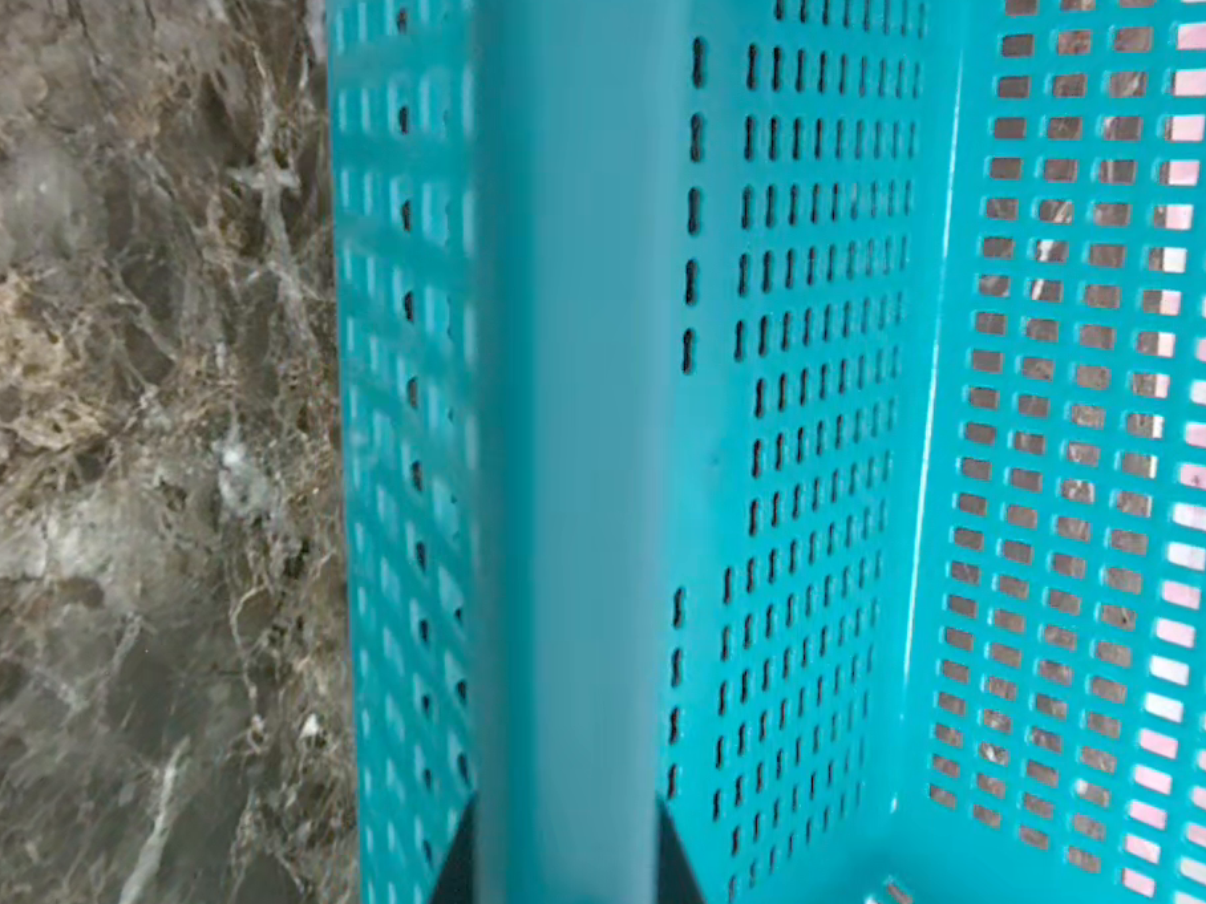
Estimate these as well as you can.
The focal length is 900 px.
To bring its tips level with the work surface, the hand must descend 0.112 m.
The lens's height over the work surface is 0.186 m.
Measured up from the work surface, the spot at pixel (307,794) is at 0.000 m.
